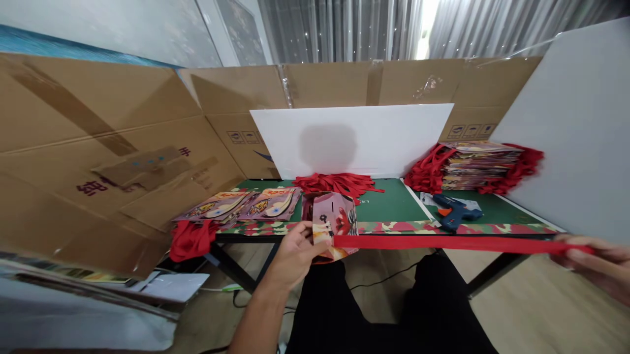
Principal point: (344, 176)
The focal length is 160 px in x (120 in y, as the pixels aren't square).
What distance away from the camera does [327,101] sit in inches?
22.81

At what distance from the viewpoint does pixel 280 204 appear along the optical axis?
23.91 inches

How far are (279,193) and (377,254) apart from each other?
873 mm

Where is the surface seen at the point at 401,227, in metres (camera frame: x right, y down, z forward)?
(0.181, 0.214, 0.497)

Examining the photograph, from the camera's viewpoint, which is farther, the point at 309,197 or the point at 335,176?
the point at 335,176

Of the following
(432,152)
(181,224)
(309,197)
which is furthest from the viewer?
(432,152)

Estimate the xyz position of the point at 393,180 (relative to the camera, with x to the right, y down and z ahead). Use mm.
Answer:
(264, 33, 840)

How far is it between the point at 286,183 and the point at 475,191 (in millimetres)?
909

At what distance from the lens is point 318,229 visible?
0.29 metres

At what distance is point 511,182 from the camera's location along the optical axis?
60.5cm

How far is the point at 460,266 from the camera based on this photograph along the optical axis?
99.0 cm

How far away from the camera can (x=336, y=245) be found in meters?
0.27

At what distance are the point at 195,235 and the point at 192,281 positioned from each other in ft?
1.63

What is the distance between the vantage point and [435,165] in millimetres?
632

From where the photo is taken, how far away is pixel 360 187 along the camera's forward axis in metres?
0.72

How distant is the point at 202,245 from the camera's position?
47.5cm

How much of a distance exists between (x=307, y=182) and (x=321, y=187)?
87mm

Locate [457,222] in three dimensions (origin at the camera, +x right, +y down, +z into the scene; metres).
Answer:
(0.349, 0.189, 0.484)

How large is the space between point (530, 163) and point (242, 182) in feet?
4.11

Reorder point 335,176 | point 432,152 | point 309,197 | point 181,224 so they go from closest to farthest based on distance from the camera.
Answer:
point 309,197 < point 181,224 < point 432,152 < point 335,176

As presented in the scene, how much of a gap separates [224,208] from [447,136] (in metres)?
0.97

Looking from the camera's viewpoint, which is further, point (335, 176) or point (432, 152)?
point (335, 176)
